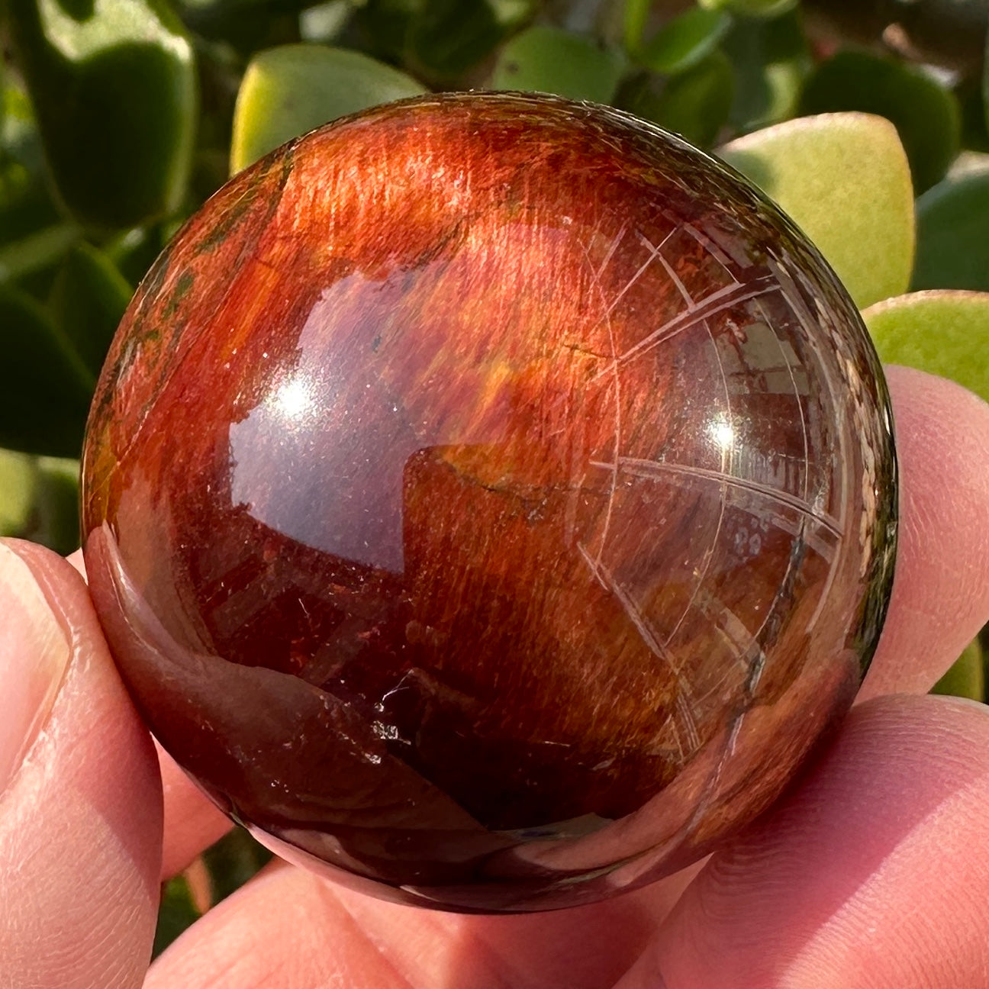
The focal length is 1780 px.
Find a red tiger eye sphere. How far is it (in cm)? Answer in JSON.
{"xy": [493, 504], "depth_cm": 8.4}
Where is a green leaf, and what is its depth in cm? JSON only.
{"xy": [839, 193], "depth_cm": 13.1}
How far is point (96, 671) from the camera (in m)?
0.100
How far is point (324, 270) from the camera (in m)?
0.088
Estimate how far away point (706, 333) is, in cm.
8.7
